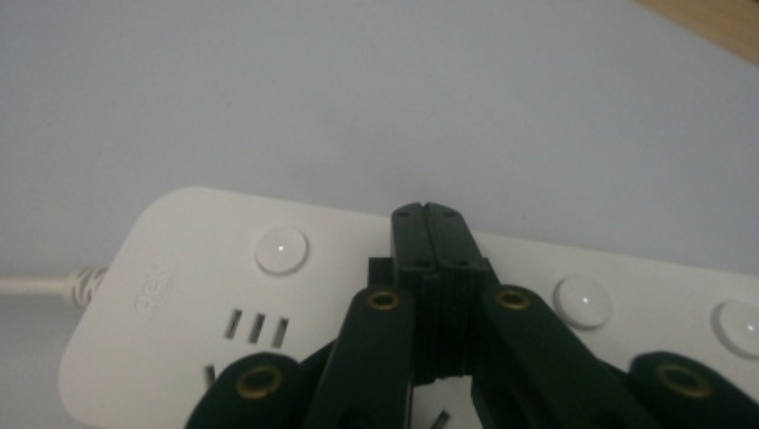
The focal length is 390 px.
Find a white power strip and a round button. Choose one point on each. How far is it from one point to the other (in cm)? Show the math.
White power strip: at (235, 276), depth: about 10.6 cm
Round button: at (283, 245), depth: about 10.9 cm
Offset in the image plane: about 1.5 cm
Depth offset = 10.9 - 10.6 = 0.3 cm
Total distance = sqrt(offset in the image plane^2 + depth offset^2) = sqrt(1.5^2 + 0.3^2) = 1.5 cm
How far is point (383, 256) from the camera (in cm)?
10.1
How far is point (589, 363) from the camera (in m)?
0.055
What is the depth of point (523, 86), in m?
0.185
